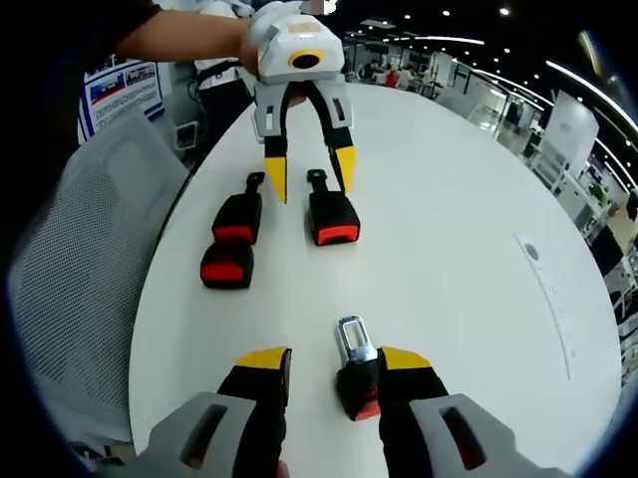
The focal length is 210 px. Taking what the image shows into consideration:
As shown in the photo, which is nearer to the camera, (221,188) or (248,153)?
(221,188)

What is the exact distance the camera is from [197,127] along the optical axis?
1.252 meters

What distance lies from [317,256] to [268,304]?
0.244ft

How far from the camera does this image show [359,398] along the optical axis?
0.119m

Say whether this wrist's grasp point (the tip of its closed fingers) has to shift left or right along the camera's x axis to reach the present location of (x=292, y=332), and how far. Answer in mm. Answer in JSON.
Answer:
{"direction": "left", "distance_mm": 34}

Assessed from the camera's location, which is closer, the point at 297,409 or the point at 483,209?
the point at 297,409

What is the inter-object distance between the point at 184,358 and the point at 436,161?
0.553m

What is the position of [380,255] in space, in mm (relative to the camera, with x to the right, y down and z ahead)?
(62, 9, 236)

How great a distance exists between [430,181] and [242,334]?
0.379 m

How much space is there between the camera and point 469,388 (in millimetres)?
140

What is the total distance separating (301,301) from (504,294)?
0.267 m

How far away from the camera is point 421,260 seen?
235 mm

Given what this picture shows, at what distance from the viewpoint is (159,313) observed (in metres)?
0.172

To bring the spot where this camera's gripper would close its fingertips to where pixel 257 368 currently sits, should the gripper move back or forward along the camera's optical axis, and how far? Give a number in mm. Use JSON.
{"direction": "back", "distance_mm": 48}

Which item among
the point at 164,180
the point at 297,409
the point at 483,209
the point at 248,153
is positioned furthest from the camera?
the point at 248,153

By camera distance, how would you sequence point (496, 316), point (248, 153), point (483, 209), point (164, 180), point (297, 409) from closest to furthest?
1. point (297, 409)
2. point (496, 316)
3. point (164, 180)
4. point (483, 209)
5. point (248, 153)

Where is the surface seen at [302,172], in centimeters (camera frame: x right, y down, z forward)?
(-3.9, -12.4, 33.4)

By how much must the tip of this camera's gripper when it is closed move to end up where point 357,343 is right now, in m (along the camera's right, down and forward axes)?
(0.024, 0.024, 0.049)

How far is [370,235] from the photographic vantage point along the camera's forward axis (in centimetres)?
25.4

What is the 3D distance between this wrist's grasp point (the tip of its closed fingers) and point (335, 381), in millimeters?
58

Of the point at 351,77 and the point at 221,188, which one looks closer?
the point at 221,188

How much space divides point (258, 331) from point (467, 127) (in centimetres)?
113.8

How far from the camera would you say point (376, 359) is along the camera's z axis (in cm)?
14.4

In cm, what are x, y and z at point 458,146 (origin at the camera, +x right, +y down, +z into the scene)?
(40.9, -31.2, 50.9)

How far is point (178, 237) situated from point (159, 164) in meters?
0.163

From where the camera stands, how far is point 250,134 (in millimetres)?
451

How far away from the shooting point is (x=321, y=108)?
0.194 meters
